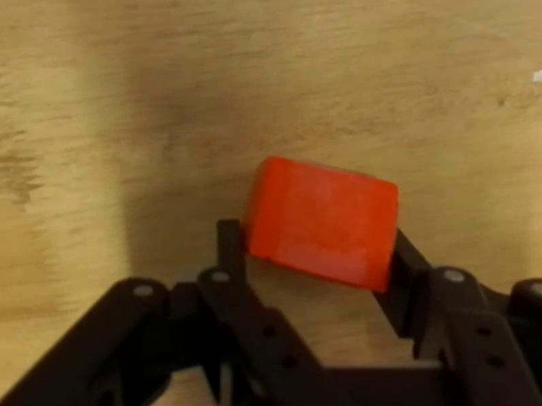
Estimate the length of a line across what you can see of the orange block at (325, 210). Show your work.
Real span ≈ 3.1 cm
Opposite edges: (311, 273), (336, 168)
Apparent span = √((336 - 311)² + (273 - 168)²) = 108 px
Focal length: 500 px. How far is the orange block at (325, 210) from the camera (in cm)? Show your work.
Distance = focal length · real span / apparent span = 500 · 3.1 / 108 = 14.4 cm
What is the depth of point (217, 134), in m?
0.17
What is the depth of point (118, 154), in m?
0.17
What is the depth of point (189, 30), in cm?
16.2
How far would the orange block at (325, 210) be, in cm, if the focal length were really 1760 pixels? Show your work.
Distance = focal length · real span / apparent span = 1760 · 3.1 / 108 = 50.5 cm
